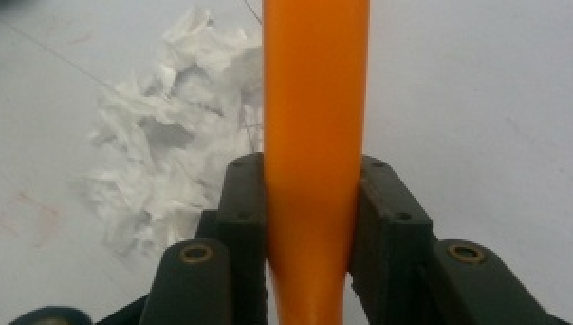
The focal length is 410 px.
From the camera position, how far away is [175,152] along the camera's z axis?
239 mm

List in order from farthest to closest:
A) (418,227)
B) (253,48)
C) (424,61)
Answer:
(253,48) > (424,61) > (418,227)

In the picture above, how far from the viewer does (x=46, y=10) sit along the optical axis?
1.102 feet

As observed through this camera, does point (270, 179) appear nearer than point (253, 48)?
Yes

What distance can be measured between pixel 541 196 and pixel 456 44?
8.9 cm

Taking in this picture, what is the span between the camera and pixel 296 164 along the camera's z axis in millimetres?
87

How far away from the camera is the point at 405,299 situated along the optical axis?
79 mm

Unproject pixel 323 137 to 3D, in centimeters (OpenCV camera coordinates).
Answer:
(0.8, -0.5, 8.6)

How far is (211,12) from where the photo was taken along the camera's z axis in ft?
0.918

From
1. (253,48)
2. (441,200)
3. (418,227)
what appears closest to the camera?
(418,227)

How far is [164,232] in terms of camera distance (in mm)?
224

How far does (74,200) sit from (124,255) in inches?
2.19

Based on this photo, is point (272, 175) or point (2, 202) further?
point (2, 202)

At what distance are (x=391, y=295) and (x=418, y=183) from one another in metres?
0.130

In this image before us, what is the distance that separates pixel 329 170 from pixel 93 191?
20.7cm

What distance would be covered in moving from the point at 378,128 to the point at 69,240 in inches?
7.46

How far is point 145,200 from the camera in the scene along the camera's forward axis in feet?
0.771

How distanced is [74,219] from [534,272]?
242 mm

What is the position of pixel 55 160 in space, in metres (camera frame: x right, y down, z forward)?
(-0.154, -0.001, 0.268)

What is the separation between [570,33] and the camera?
0.688 ft

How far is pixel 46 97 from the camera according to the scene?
294 millimetres

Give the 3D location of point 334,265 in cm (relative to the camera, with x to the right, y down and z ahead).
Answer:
(1.1, 2.3, 9.2)

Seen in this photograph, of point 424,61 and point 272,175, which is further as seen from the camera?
point 424,61
